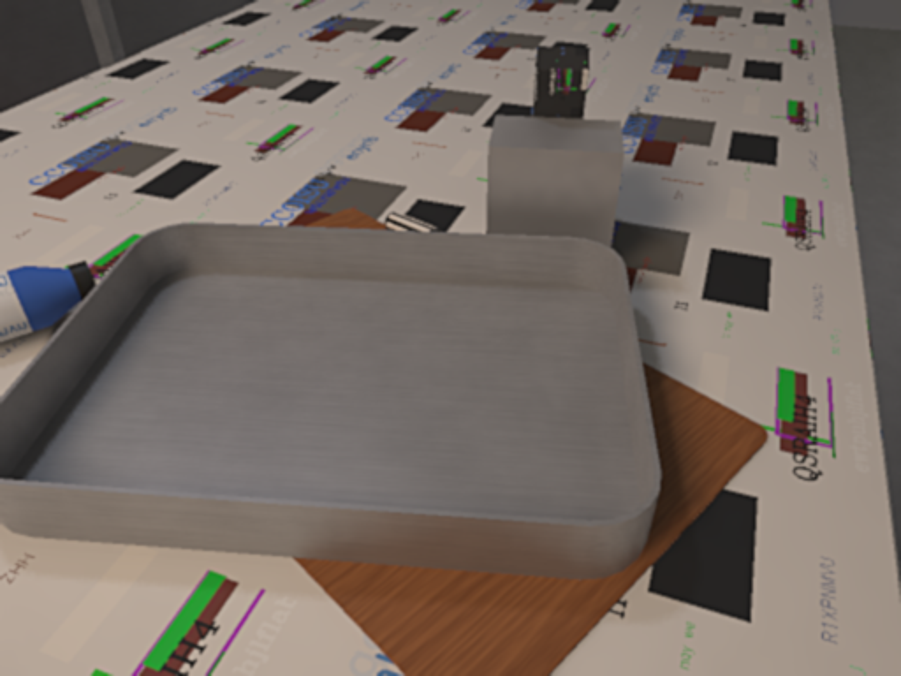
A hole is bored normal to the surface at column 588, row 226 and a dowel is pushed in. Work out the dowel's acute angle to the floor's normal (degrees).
90
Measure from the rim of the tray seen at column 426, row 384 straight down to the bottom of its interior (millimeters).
40
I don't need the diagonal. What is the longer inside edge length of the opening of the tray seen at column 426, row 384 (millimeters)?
367
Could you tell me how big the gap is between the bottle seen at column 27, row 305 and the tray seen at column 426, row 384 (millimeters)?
17
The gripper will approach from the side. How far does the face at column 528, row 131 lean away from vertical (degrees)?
90
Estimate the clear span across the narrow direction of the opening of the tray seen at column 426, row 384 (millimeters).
266
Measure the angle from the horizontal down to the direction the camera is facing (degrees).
38
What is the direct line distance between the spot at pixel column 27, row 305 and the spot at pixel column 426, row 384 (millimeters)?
291
